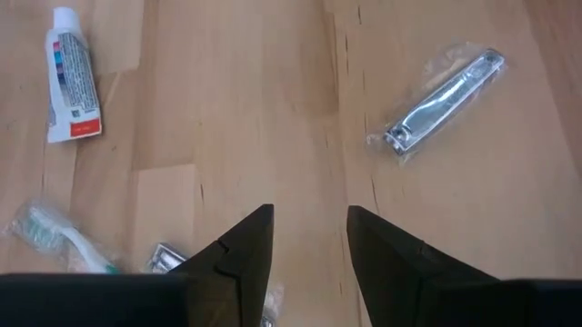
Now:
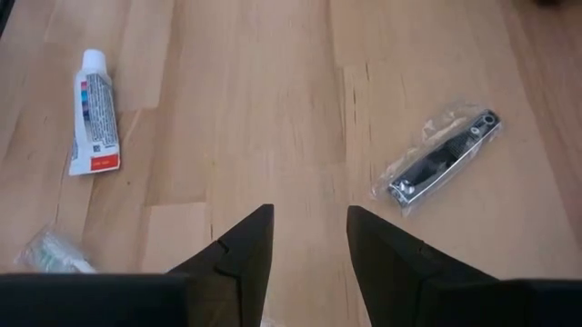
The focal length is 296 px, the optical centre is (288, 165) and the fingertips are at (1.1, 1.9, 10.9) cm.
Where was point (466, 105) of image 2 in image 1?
[468, 45]
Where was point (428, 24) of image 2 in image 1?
out of view
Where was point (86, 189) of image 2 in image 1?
[70, 156]
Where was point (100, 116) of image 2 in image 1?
[77, 79]
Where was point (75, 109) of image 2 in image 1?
[48, 72]
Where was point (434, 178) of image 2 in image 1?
[433, 123]
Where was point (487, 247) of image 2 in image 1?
[488, 191]
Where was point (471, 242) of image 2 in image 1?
[471, 187]
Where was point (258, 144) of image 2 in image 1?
[247, 102]
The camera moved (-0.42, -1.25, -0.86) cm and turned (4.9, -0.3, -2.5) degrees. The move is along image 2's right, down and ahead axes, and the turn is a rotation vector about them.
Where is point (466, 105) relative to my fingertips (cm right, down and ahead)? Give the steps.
Same point in image 1: (468, 45)
Lens distortion: small
Corrected for the turn = (468, 45) rotated by (-4.9, 0.3, 2.5) degrees = (469, 81)
Parallax in y = 81 - 105 = -24 px
Pixels from centre = 81 - 165 = -84 px
Depth = (focal length * move down - pixels from centre * move ahead) / parallax = (296 * (-1.25) - (-84) * (-0.86)) / (-24) = (-370 - 72.24) / (-24) = -442.24 / (-24) = 18.4 cm
Right of the camera ~ 11.2 cm
Down from the camera ~ -3.8 cm
Offset = (right, down, depth) - fingertips = (11.2, -3.8, 18.4) - (1.1, 1.9, 10.9) = (10.1, -5.7, 7.5) cm
If I closed now, would that point be between the fingertips? no
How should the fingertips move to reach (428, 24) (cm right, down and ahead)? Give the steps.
Same point in image 1: out of view, so can't triangulate
Depth by eye ~ 20.4 cm
Right of the camera ~ 9.8 cm
Down from the camera ~ -9.8 cm
Offset = (right, down, depth) - fingertips = (9.8, -9.8, 20.4) - (1.1, 1.9, 10.9) = (8.7, -11.7, 9.5) cm
If I closed now, would that point be between the fingertips? no
